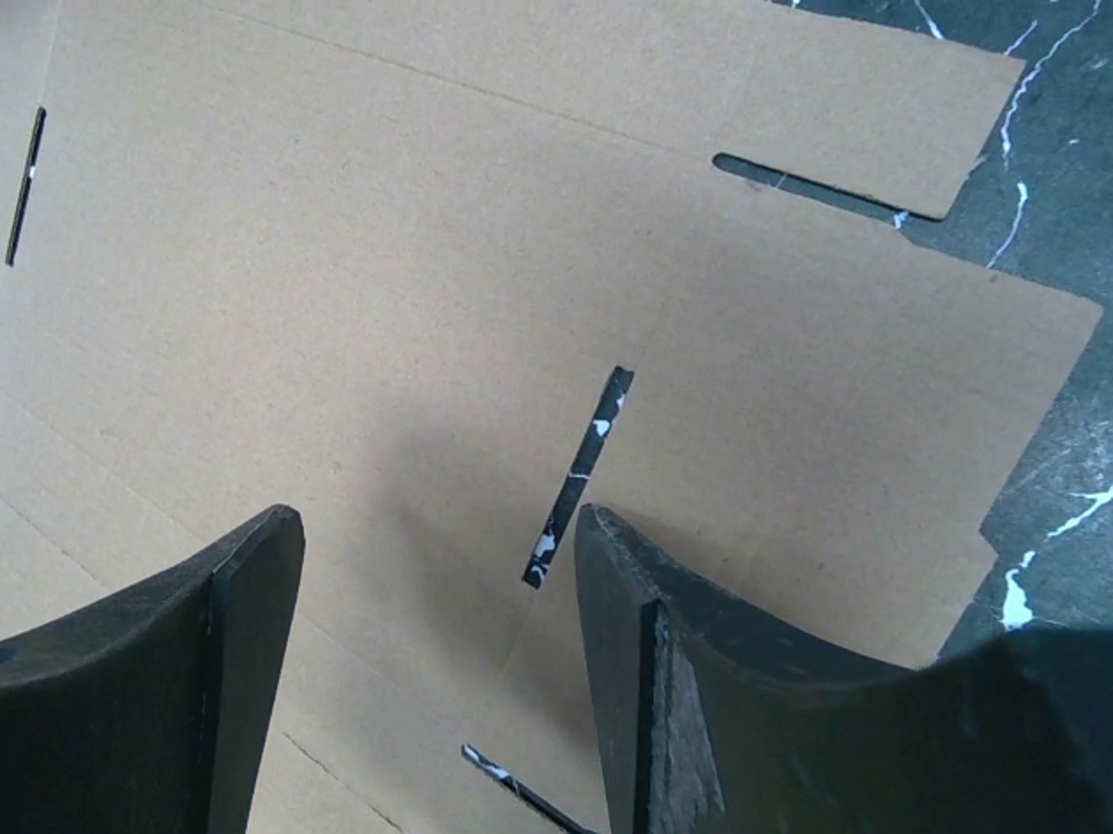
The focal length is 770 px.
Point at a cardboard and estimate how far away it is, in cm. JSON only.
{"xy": [354, 260], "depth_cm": 17.8}
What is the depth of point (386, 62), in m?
0.171
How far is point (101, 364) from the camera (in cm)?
22.0
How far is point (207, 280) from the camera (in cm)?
19.9
